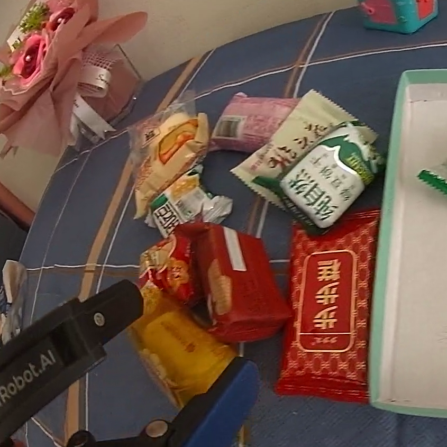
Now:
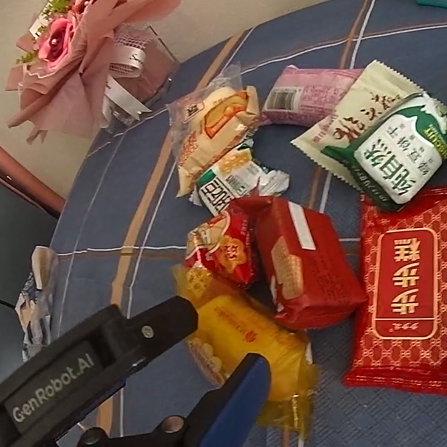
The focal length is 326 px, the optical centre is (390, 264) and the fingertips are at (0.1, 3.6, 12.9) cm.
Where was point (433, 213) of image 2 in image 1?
[354, 236]
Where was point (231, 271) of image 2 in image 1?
[176, 290]
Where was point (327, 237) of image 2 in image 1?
[257, 259]
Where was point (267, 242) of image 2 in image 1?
[204, 264]
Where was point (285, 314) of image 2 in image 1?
[216, 328]
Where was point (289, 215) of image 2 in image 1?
[223, 239]
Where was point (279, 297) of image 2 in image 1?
[213, 313]
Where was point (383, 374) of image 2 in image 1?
[307, 383]
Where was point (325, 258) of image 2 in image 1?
[254, 279]
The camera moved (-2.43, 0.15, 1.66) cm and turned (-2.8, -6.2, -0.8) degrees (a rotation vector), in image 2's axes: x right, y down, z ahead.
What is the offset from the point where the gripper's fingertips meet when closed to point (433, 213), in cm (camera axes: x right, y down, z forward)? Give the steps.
Match in image 1: (354, 236)
Lens distortion: small
Without the rotation = (354, 236) rotated by (2.8, 6.2, 0.8) degrees = (390, 220)
Shift in x = 390 - 433 = -43 px
Pixels from centre = 390 - 390 = 0 px
Depth = (focal length * move right - pixels from centre * move ahead) / shift = (326 * (-2.43) - 0 * 1.66) / (-43) = (-792.18 - 0) / (-43) = -792.18 / (-43) = 18.4 cm
Right of the camera = (x - centre x) * depth / focal length = (433 - 390) * 18.4 / 326 = 2.4 cm
Down from the camera = (y - centre y) * depth / focal length = (213 - 264) * 18.4 / 326 = -2.9 cm
Offset = (right, down, depth) - fingertips = (2.4, -2.9, 18.4) - (0.1, 3.6, 12.9) = (2.3, -6.5, 5.5) cm
Would closing now pinch that exact spot? no
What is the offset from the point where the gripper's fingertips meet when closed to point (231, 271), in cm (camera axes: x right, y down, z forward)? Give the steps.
Match in image 1: (176, 290)
Lens distortion: too large to triangulate
Depth by eye ≈ 16.0 cm
Right of the camera ≈ -8.5 cm
Down from the camera ≈ 0.4 cm
Offset = (right, down, depth) - fingertips = (-8.5, 0.4, 16.0) - (0.1, 3.6, 12.9) = (-8.6, -3.2, 3.1) cm
Would closing now pinch that exact spot? no
